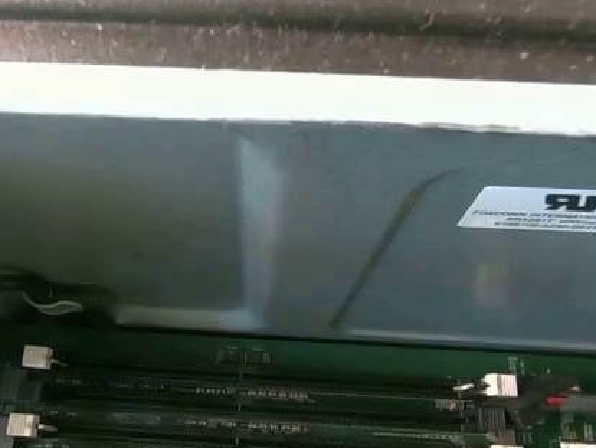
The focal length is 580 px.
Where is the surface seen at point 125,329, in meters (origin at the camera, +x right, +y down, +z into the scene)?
(-0.058, 0.036, 0.189)

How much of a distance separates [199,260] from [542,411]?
11.4cm

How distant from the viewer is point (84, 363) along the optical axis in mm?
182

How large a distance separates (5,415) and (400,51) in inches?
6.90

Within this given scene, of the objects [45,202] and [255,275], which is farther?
[255,275]

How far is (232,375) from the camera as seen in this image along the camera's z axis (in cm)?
18.5

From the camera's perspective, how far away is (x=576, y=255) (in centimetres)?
11.7

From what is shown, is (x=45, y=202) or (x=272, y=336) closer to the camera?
(x=45, y=202)

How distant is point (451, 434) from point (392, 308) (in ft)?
0.180

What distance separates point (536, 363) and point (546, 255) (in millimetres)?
93

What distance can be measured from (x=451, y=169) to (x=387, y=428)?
0.400 feet

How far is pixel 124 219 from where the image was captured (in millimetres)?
112

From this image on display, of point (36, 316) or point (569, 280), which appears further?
point (36, 316)

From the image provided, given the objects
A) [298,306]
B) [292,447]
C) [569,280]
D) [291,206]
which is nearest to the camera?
[291,206]

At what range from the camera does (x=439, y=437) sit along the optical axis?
0.599 feet

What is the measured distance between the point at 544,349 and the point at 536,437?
2.9 centimetres

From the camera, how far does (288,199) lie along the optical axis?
0.097 meters

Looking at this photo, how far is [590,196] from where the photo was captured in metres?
0.093

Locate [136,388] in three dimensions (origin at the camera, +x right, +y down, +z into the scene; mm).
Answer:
(-53, 53, 180)

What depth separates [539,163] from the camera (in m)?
0.083

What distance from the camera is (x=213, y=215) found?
10.8cm

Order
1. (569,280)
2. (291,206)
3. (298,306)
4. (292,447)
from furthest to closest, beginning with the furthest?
(292,447) > (298,306) > (569,280) > (291,206)

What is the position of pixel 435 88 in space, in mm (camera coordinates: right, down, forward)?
(12, -12, 54)
